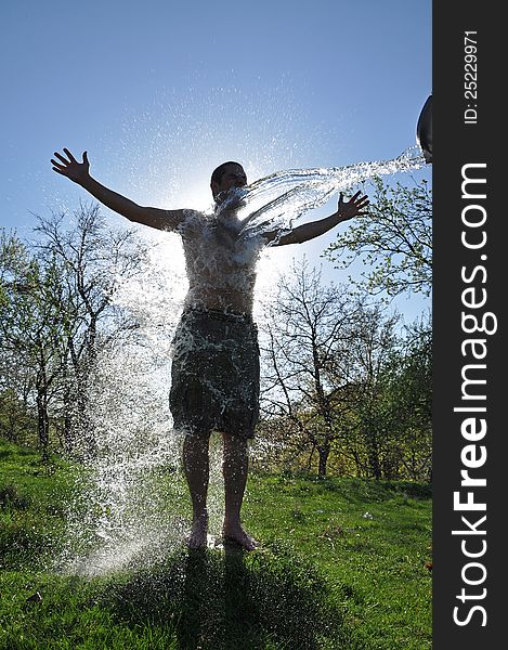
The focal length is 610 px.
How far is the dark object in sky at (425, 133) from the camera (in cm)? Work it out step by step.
Edge pixels: (429, 95), (429, 163)
Physical size ≈ 31.3 cm
Apparent size = 163 - 95 = 68 px
Depth = focal length × physical size / apparent size = 610 × 31.3 / 68 = 280.8 cm
